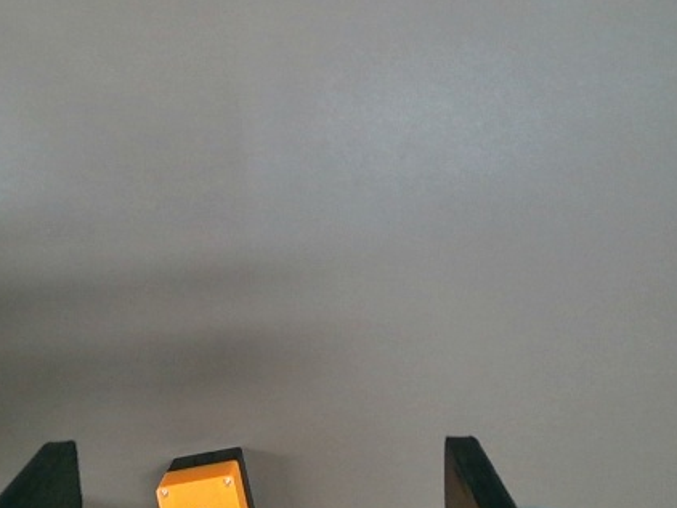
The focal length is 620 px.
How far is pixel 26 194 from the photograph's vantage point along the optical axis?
58.8 centimetres

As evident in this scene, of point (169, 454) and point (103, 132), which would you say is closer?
point (103, 132)

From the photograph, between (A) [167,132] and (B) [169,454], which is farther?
(B) [169,454]

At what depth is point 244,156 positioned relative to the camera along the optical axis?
0.588 meters

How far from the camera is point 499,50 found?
0.580 metres

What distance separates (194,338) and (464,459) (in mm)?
499

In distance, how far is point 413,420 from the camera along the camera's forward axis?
0.622 m

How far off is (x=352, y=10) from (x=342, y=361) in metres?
0.336

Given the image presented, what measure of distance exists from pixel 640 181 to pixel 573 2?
0.180 metres

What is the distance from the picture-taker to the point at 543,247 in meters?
0.603

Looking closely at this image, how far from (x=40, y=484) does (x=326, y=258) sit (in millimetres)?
478

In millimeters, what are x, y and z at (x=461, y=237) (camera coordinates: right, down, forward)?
(116, -16, 601)

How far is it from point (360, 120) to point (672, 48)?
0.298 m

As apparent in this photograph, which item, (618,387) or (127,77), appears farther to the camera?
(618,387)

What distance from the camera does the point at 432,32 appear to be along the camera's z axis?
577 millimetres

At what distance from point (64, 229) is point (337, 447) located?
0.344 metres

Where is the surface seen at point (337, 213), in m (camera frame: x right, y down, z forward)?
(-0.002, -0.039, 0.596)

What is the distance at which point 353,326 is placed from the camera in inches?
23.99

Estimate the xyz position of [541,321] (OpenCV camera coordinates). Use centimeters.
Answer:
(19.4, 6.4, 61.2)

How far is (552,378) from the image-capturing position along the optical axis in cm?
61.9

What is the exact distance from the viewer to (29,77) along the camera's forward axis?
57.5 centimetres
